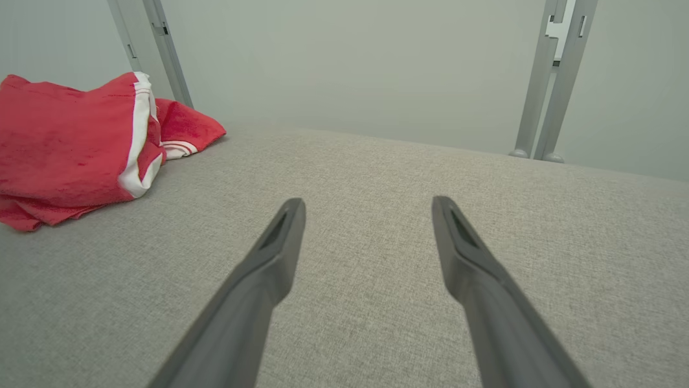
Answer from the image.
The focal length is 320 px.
At what distance from the camera does the point at column 576, row 249 appear?
Answer:
234 mm
Is the point at column 517, row 335 in excess of 38 mm from the lens?
Answer:
yes
Depth to the point at column 78, row 327, please.
Answer:
226 mm
